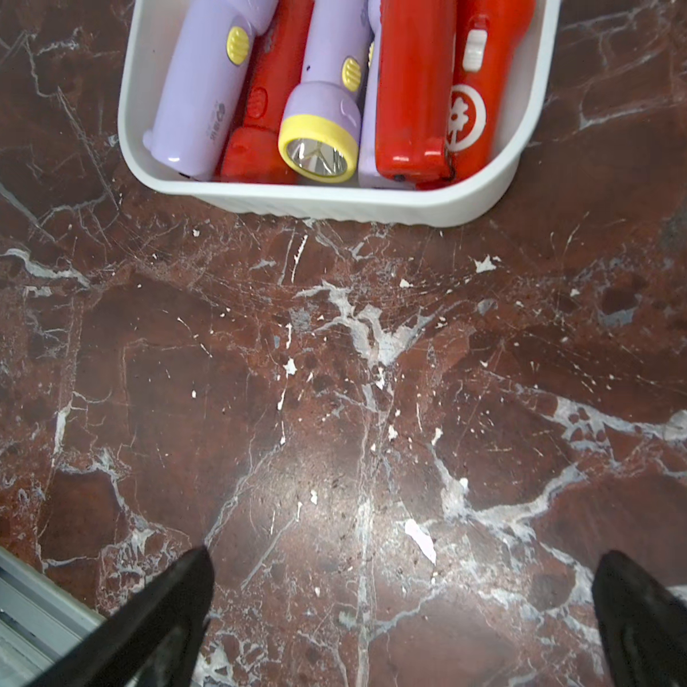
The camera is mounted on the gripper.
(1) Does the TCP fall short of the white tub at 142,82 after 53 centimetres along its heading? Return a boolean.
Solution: False
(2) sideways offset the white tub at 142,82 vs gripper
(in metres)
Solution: Probably 0.162 metres left.
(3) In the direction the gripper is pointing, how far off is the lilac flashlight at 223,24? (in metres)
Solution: 0.199 metres or so.
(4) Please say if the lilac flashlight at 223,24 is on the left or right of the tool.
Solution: Hmm, left.
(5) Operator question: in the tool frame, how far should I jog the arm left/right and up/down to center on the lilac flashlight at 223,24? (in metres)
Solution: You'd move 0.098 metres left and 0.140 metres up.
